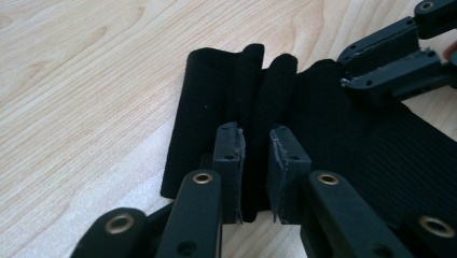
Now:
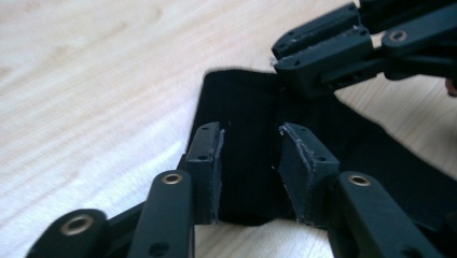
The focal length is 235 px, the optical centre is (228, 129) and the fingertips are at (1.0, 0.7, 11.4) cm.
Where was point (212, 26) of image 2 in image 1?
[201, 16]
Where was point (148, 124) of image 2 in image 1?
[142, 138]
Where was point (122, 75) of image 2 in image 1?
[107, 86]
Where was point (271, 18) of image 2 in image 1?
[266, 3]
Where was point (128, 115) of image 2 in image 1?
[119, 131]
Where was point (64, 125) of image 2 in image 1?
[48, 151]
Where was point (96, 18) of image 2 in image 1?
[73, 26]
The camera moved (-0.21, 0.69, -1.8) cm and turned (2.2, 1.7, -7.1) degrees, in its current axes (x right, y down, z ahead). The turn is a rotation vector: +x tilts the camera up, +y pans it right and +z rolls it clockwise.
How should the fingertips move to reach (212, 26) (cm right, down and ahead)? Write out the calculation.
In image 1: (201, 16)
Lens distortion: small
Corrected for the turn = (201, 16) rotated by (-2.2, -1.7, 7.1) degrees = (208, 24)
Disparity in x = 208 − 212 = -4 px, too small to triangulate
Depth by eye ≈ 20.1 cm
Right of the camera = (x − centre x) × depth / focal length = (212 − 228) × 20.1 / 235 = -1.4 cm
Down from the camera = (y − centre y) × depth / focal length = (26 − 129) × 20.1 / 235 = -8.8 cm
From the fingertips = (right, down, depth) − fingertips = (-1.4, -8.8, 20.1) − (1.0, 0.7, 11.4) = (-2.4, -9.5, 8.7) cm
Between the fingers? no
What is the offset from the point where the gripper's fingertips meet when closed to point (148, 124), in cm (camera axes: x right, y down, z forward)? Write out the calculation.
In image 1: (142, 138)
Lens distortion: small
Corrected for the turn = (142, 138) rotated by (-2.2, -1.7, 7.1) degrees = (133, 136)
Disparity in x = 133 − 148 = -15 px
Pixels from centre = 133 − 228 = -95 px
Depth = (focal length × move right − pixels from centre × move ahead) / disparity = (235 × (-0.21) − (-95) × (-1.8)) / (-15) = (-49.35 − 171) / (-15) = -220.35 / (-15) = 14.7 cm
Right of the camera = (x − centre x) × depth / focal length = (148 − 228) × 14.7 / 235 = -5.0 cm
Down from the camera = (y − centre y) × depth / focal length = (124 − 129) × 14.7 / 235 = -0.3 cm
From the fingertips = (right, down, depth) − fingertips = (-5.0, -0.3, 14.7) − (1.0, 0.7, 11.4) = (-6.0, -1.0, 3.3) cm
Between the fingers? no
